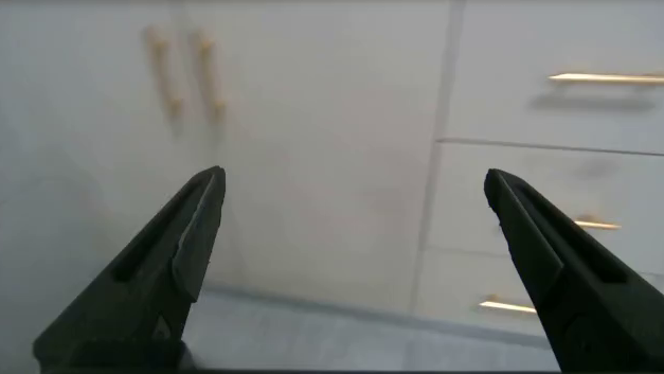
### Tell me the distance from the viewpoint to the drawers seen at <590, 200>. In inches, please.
about 22.4 in

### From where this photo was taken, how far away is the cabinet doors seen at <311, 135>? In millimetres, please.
about 605 mm

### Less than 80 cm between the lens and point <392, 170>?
yep

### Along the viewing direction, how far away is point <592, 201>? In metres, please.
about 0.571 m

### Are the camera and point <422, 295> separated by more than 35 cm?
yep

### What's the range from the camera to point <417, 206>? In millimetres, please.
about 660 mm

